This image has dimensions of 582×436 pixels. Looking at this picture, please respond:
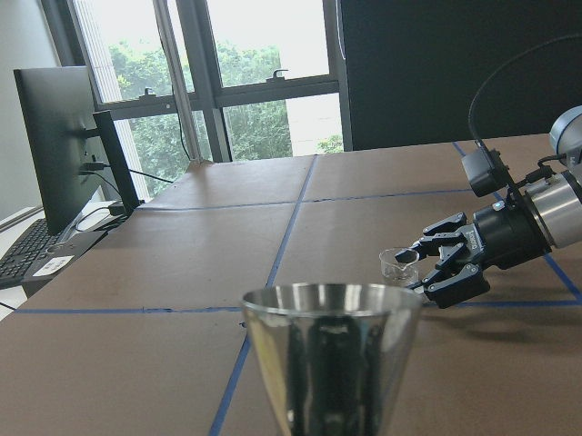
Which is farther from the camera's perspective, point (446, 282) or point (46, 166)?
point (46, 166)

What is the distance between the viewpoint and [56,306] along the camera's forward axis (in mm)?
656

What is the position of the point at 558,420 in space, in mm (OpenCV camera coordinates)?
(231, 173, 363)

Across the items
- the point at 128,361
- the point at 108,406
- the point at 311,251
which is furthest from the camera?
the point at 311,251

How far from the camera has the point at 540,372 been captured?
0.414 metres

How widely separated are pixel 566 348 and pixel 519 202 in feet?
0.532

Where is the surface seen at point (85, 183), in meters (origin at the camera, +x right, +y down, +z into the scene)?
(-0.502, -0.091, 1.029)

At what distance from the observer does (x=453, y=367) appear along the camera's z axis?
436 mm

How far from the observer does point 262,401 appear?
0.428 m

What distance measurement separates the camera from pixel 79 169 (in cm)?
99.1

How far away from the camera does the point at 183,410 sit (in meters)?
0.431

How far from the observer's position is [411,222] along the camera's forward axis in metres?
0.768

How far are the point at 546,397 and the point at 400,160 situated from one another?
2.660ft

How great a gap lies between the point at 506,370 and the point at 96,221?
3.912 ft

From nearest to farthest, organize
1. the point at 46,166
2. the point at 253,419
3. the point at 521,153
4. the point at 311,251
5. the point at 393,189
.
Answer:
the point at 253,419 → the point at 311,251 → the point at 46,166 → the point at 393,189 → the point at 521,153

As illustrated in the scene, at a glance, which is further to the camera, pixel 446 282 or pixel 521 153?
pixel 521 153

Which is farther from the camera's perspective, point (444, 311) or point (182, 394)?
point (444, 311)

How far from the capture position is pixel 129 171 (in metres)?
1.095

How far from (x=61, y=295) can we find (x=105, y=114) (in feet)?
1.703

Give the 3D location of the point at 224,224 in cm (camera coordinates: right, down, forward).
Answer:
(-13.9, 0.9, 87.5)

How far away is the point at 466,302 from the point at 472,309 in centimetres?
1.6

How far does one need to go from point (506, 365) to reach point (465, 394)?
61 millimetres

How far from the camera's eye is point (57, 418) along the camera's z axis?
0.443 meters
